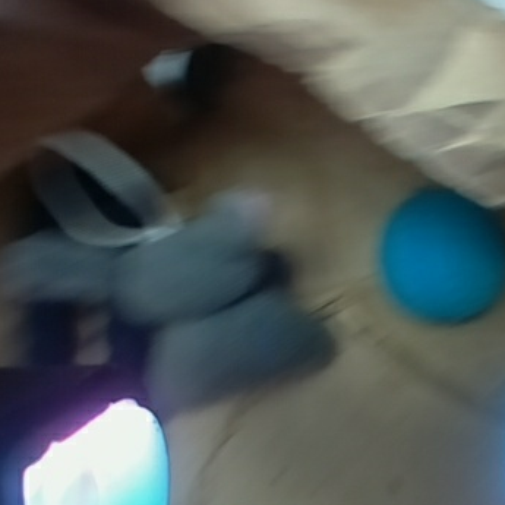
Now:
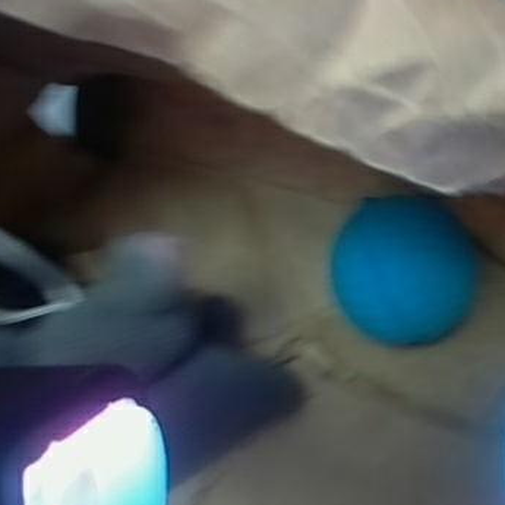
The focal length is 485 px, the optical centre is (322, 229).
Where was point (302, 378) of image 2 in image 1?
[337, 334]
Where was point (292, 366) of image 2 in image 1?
[330, 322]
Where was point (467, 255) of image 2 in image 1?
[503, 254]
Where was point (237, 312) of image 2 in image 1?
[293, 266]
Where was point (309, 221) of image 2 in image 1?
[367, 198]
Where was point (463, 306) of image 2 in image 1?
[490, 298]
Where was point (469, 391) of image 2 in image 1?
[481, 373]
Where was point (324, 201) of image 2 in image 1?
[384, 182]
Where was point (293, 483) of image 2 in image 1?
[313, 419]
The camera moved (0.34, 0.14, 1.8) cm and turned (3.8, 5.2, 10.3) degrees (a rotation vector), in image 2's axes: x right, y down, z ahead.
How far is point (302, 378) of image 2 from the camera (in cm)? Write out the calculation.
Same point in image 1: (337, 334)
Lens distortion: small
With the camera's turn undone = (337, 334) rotated by (-3.8, -5.2, -10.3) degrees = (315, 368)
Disparity in x = 315 - 302 = 13 px
Pixels from centre = 315 - 322 = -7 px
Depth = (focal length × move right - pixels from centre × move ahead) / disparity = (485 × 0.34 - (-7) × 1.8) / 13 = (164.9 - (-12.6)) / 13 = 177.5 / 13 = 13.7 cm
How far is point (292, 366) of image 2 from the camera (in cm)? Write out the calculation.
Same point in image 1: (330, 322)
Lens distortion: small
With the camera's turn undone = (330, 322) rotated by (-3.8, -5.2, -10.3) degrees = (306, 357)
Disparity in x = 306 - 292 = 14 px
Pixels from centre = 306 - 322 = -16 px
Depth = (focal length × move right - pixels from centre × move ahead) / disparity = (485 × 0.34 - (-16) × 1.8) / 14 = (164.9 - (-28.8)) / 14 = 193.7 / 14 = 13.8 cm
